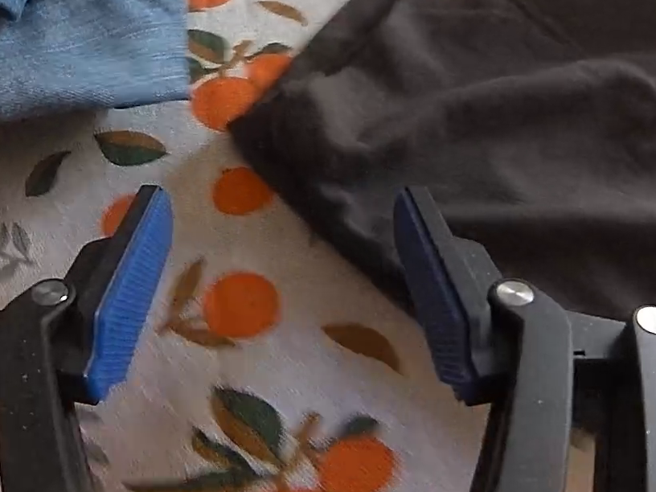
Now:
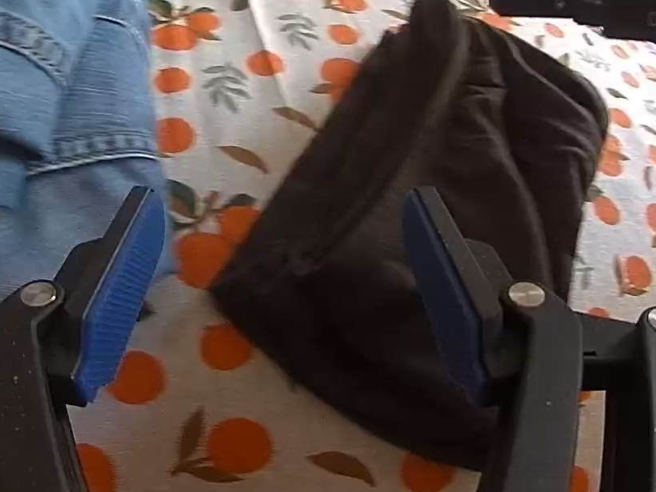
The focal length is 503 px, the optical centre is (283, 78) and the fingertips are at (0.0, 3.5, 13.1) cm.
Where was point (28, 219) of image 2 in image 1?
[32, 31]
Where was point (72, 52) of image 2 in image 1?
out of view
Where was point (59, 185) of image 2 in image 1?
[68, 3]
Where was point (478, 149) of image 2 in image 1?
[532, 12]
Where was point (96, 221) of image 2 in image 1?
[101, 33]
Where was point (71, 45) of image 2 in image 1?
out of view
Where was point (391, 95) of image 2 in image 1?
out of view
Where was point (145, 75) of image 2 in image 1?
out of view
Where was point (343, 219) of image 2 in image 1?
[383, 61]
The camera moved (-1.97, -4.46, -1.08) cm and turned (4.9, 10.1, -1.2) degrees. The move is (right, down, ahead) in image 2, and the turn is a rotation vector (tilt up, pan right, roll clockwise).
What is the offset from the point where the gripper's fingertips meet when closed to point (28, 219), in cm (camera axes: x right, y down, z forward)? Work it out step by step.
In image 1: (32, 31)
Lens distortion: too large to triangulate
Depth ≈ 12.5 cm
Right of the camera ≈ -7.2 cm
Down from the camera ≈ 4.0 cm
Offset = (right, down, depth) - fingertips = (-7.2, 4.0, 12.5) - (0.0, 3.5, 13.1) = (-7.2, 0.5, -0.6) cm
If I closed now, would that point be between the fingertips? no
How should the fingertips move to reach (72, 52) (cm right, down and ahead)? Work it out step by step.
In image 1: out of view, so can't triangulate
Depth ≈ 14.9 cm
Right of the camera ≈ -6.7 cm
Down from the camera ≈ -0.8 cm
Offset = (right, down, depth) - fingertips = (-6.7, -0.8, 14.9) - (0.0, 3.5, 13.1) = (-6.7, -4.3, 1.8) cm
If I closed now, would that point be between the fingertips? no
